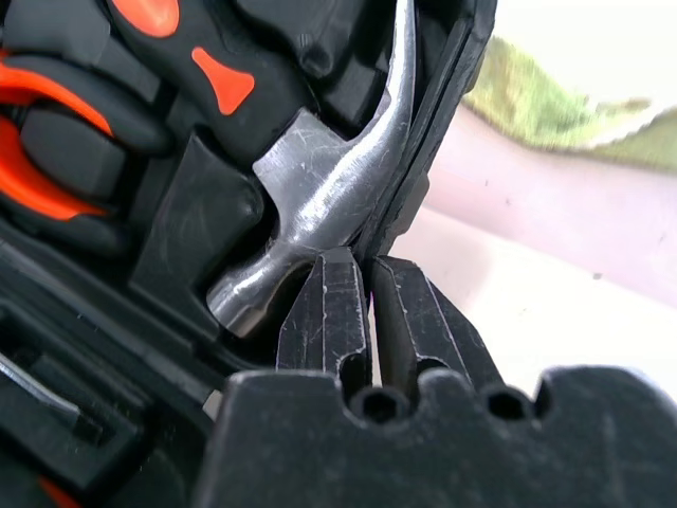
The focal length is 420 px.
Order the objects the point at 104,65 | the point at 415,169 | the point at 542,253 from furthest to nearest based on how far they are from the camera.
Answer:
the point at 542,253 > the point at 104,65 > the point at 415,169

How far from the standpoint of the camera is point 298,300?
6.8cm

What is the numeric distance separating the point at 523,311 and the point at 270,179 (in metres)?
0.13

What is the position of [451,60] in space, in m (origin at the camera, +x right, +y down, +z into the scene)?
(0.023, -0.038, 0.082)

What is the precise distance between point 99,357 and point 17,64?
0.12 metres

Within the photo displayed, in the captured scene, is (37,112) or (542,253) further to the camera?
(542,253)

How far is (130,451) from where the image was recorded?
91 mm

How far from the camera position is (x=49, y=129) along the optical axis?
14.4cm

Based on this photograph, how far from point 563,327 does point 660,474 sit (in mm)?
150

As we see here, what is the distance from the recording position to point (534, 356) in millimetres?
156

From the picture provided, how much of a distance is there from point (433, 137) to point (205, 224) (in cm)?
5.4

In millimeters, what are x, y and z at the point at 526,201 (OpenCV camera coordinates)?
(98, -26, 211)

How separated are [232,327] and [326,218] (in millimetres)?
35

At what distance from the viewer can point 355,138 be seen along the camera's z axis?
8.8 cm

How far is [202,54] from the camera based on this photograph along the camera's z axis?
0.10 m

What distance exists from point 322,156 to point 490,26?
0.04m

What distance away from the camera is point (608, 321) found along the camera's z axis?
0.17 meters

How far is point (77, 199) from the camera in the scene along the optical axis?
0.15m

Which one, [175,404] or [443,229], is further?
[443,229]

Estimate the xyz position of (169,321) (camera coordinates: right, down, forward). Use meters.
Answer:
(-0.040, 0.017, 0.102)

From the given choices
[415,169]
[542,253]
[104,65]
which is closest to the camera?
[415,169]

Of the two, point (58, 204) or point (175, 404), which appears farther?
point (58, 204)

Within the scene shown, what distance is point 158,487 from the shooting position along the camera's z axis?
0.299 feet
